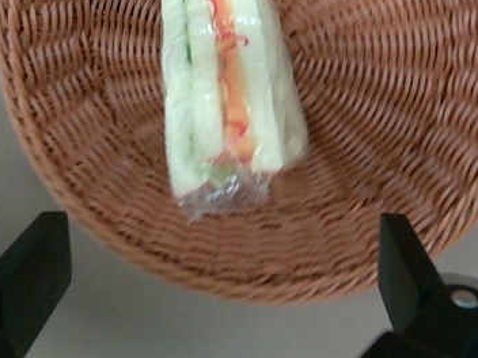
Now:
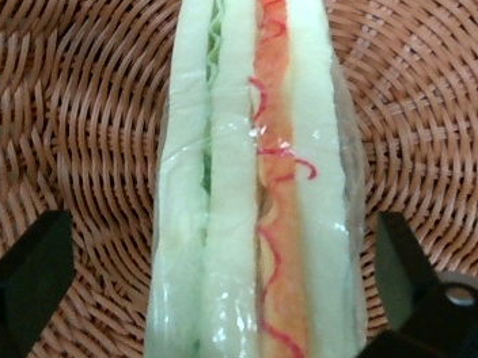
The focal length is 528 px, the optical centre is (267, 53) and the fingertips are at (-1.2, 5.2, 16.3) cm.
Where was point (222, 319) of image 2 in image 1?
[204, 122]
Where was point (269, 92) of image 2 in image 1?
[218, 2]
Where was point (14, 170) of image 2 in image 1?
[79, 93]
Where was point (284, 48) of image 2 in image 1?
out of view
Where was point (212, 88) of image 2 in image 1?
[186, 7]
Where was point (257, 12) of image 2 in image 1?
out of view
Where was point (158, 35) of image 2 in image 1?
out of view
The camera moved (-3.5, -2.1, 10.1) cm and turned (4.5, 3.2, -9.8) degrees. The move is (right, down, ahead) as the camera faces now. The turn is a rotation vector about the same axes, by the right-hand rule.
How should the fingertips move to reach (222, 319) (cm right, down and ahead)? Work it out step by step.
Same point in image 1: (204, 122)
Lens distortion: small
With the camera's turn undone = (204, 122) rotated by (-4.5, -3.2, 9.8) degrees = (158, 151)
Disparity in y = 151 − 319 = -168 px
Pixels from centre = 151 − 53 = 98 px
Depth = (focal length × move down − pixels from centre × move ahead) / disparity = (528 × (-2.1) − 98 × 10.1) / (-168) = (-1108.8 − 989.8) / (-168) = -2098.6 / (-168) = 12.5 cm
Right of the camera = (x − centre x) × depth / focal length = (222 − 267) × 12.5 / 528 = -1.1 cm
Down from the camera = (y − centre y) × depth / focal length = (319 − 53) × 12.5 / 528 = 6.3 cm
From the fingertips = (right, down, depth) − fingertips = (-1.1, 6.3, 12.5) − (-1.2, 5.2, 16.3) = (0.1, 1.1, -3.8) cm
If I closed now, would that point be between the fingertips? maybe
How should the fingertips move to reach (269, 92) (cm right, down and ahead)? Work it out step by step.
Same point in image 1: (218, 2)
Lens distortion: small
With the camera's turn undone = (218, 2) rotated by (-4.5, -3.2, 9.8) degrees = (194, 33)
Disparity in x = 194 − 269 = -75 px
Pixels from centre = 194 − 267 = -73 px
Depth = (focal length × move right − pixels from centre × move ahead) / disparity = (528 × (-3.5) − (-73) × 10.1) / (-75) = (-1848 − (-737.3)) / (-75) = -1110.7 / (-75) = 14.8 cm
Right of the camera = (x − centre x) × depth / focal length = (269 − 267) × 14.8 / 528 = 0.1 cm
Down from the camera = (y − centre y) × depth / focal length = (92 − 53) × 14.8 / 528 = 1.1 cm
From the fingertips = (right, down, depth) − fingertips = (0.1, 1.1, 14.8) − (-1.2, 5.2, 16.3) = (1.3, -4.1, -1.5) cm
If I closed now, would that point be between the fingertips? no
